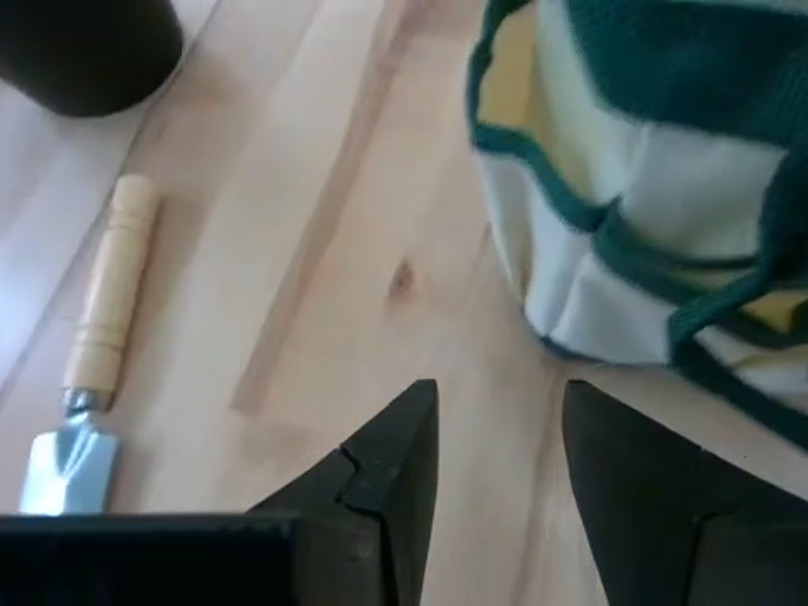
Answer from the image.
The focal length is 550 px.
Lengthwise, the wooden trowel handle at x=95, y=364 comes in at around 3.5 in.
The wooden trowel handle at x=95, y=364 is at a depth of 8.0 in.
